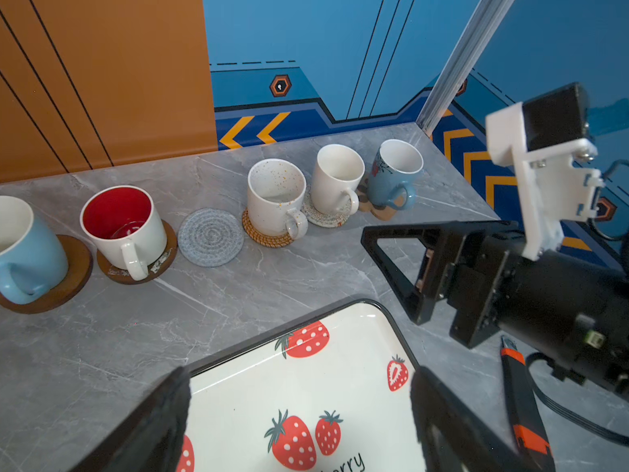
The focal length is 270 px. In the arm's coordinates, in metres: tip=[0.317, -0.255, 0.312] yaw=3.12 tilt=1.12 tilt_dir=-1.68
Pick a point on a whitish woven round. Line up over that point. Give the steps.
Whitish woven round: pixel (323, 219)
Spot straight below the gripper: (254, 430)
Error right in the image: about 0.097 m
Error up in the image: about 0.305 m
Image right, in the arm's axes = (cos(yaw), sin(yaw)) = (cos(3.12), sin(3.12)) = (-1.000, 0.022)
Image up, in the arm's axes = (-sin(yaw), cos(yaw)) = (-0.022, -1.000)
Move = error right * image right + error up * image up = 0.097 * (-1.000, 0.022) + 0.305 * (-0.022, -1.000) = (-0.104, -0.303) m
Target = tip + move = (0.317, -0.255) + (-0.104, -0.303) = (0.213, -0.558) m
Length of the move = sqrt((-0.104)^2 + (-0.303)^2) = 0.320 m
Already lined up (within 0.02 m)? 0.320 >= 0.02, so no
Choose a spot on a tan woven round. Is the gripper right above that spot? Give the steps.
Tan woven round: pixel (258, 236)
Spot straight below the gripper: (254, 430)
Error right in the image: about -0.020 m
Error up in the image: about 0.260 m
Image right, in the arm's axes = (cos(yaw), sin(yaw)) = (cos(3.12), sin(3.12)) = (-1.000, 0.022)
Image up, in the arm's axes = (-sin(yaw), cos(yaw)) = (-0.022, -1.000)
Move = error right * image right + error up * image up = -0.020 * (-1.000, 0.022) + 0.260 * (-0.022, -1.000) = (0.014, -0.260) m
Target = tip + move = (0.317, -0.255) + (0.014, -0.260) = (0.331, -0.515) m
Length of the move = sqrt(0.014^2 + (-0.260)^2) = 0.260 m
Lined up (within 0.02 m)? 0.260 >= 0.02, so no
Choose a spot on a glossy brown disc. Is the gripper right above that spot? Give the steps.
Glossy brown disc: pixel (69, 277)
Spot straight below the gripper: (254, 430)
Error right in the image: about -0.271 m
Error up in the image: about 0.163 m
Image right, in the arm's axes = (cos(yaw), sin(yaw)) = (cos(3.12), sin(3.12)) = (-1.000, 0.022)
Image up, in the arm's axes = (-sin(yaw), cos(yaw)) = (-0.022, -1.000)
Move = error right * image right + error up * image up = -0.271 * (-1.000, 0.022) + 0.163 * (-0.022, -1.000) = (0.267, -0.169) m
Target = tip + move = (0.317, -0.255) + (0.267, -0.169) = (0.584, -0.424) m
Length of the move = sqrt(0.267^2 + (-0.169)^2) = 0.316 m
Lined up (within 0.02 m)? 0.316 >= 0.02, so no
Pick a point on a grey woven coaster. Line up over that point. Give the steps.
Grey woven coaster: pixel (210, 236)
Spot straight below the gripper: (254, 430)
Error right in the image: about -0.098 m
Error up in the image: about 0.248 m
Image right, in the arm's axes = (cos(yaw), sin(yaw)) = (cos(3.12), sin(3.12)) = (-1.000, 0.022)
Image up, in the arm's axes = (-sin(yaw), cos(yaw)) = (-0.022, -1.000)
Move = error right * image right + error up * image up = -0.098 * (-1.000, 0.022) + 0.248 * (-0.022, -1.000) = (0.093, -0.250) m
Target = tip + move = (0.317, -0.255) + (0.093, -0.250) = (0.410, -0.505) m
Length of the move = sqrt(0.093^2 + (-0.250)^2) = 0.267 m
Already lined up (within 0.02 m)? 0.267 >= 0.02, so no
